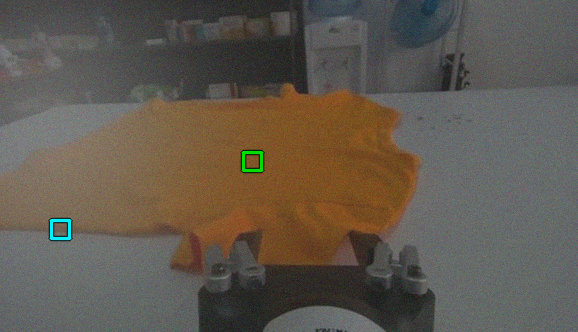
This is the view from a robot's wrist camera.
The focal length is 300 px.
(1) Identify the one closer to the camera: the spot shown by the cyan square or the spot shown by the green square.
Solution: the spot shown by the cyan square
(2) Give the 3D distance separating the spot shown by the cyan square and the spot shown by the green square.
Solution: 8.6 inches
